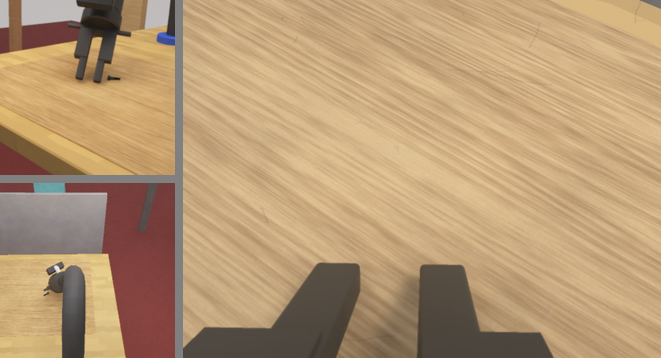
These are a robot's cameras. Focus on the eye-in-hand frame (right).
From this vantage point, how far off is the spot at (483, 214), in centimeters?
13.8 cm
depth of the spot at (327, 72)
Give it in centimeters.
16.7 cm
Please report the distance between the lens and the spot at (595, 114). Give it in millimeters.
165 mm
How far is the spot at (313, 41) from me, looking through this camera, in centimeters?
17.6 cm
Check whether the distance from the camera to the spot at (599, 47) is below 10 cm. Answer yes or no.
No
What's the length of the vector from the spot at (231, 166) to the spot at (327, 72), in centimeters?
5.6 cm
